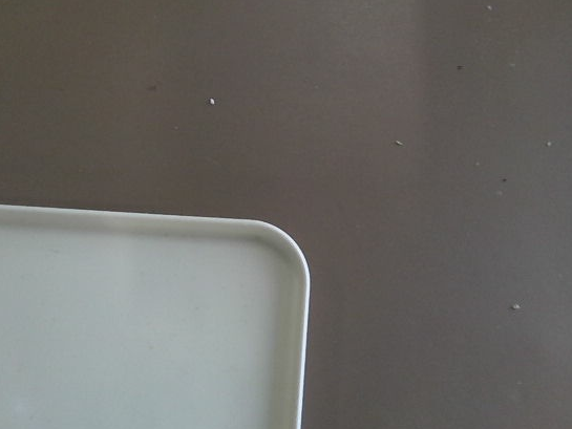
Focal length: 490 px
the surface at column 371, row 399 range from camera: 0.26 m
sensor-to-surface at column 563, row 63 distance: 0.29 m
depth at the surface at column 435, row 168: 0.28 m
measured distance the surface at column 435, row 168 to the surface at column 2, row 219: 0.25 m
